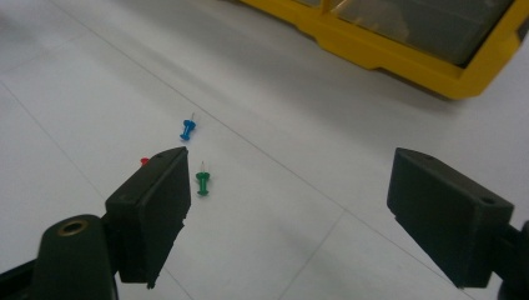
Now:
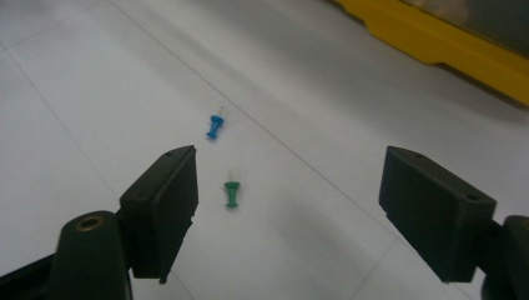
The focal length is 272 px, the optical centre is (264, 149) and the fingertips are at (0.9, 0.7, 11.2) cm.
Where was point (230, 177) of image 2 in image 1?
[201, 169]
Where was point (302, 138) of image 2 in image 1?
[264, 135]
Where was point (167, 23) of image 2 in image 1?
[145, 47]
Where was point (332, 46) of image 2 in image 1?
[288, 59]
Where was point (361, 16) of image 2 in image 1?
[312, 34]
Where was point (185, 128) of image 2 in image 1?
[160, 132]
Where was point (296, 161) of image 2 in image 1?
[259, 154]
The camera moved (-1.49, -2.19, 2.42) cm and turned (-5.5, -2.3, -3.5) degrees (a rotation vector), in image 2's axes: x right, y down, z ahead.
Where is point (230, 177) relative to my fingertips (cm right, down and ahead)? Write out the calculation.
Same point in image 1: (201, 169)
Lens distortion: small
Corrected for the turn = (201, 169) rotated by (5.5, 2.3, 3.5) degrees = (212, 139)
Disparity in y = 139 − 177 = -38 px
Pixels from centre = 139 − 149 = -10 px
Depth = (focal length × move down − pixels from centre × move ahead) ÷ disparity = (272 × (-2.19) − (-10) × 2.42) ÷ (-38) = (-595.68 − (-24.2)) ÷ (-38) = -571.48 ÷ (-38) = 15.0 cm
Right of the camera = (x − centre x) × depth ÷ focal length = (230 − 264) × 15.0 ÷ 272 = -1.9 cm
Down from the camera = (y − centre y) × depth ÷ focal length = (177 − 149) × 15.0 ÷ 272 = 1.5 cm
Offset = (right, down, depth) − fingertips = (-1.9, 1.5, 15.0) − (0.9, 0.7, 11.2) = (-2.8, 0.8, 3.8) cm
Between the fingers? no
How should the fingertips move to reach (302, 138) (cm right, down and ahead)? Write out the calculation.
Same point in image 1: (264, 135)
Lens distortion: small
Corrected for the turn = (264, 135) rotated by (5.5, 2.3, 3.5) degrees = (277, 109)
Disparity in y = 109 − 138 = -29 px
Pixels from centre = 109 − 149 = -40 px
Depth = (focal length × move down − pixels from centre × move ahead) ÷ disparity = (272 × (-2.19) − (-40) × 2.42) ÷ (-29) = (-595.68 − (-96.8)) ÷ (-29) = -498.88 ÷ (-29) = 17.2 cm
Right of the camera = (x − centre x) × depth ÷ focal length = (302 − 264) × 17.2 ÷ 272 = 2.4 cm
Down from the camera = (y − centre y) × depth ÷ focal length = (138 − 149) × 17.2 ÷ 272 = -0.7 cm
Offset = (right, down, depth) − fingertips = (2.4, -0.7, 17.2) − (0.9, 0.7, 11.2) = (1.5, -1.4, 6.0) cm
Between the fingers? no
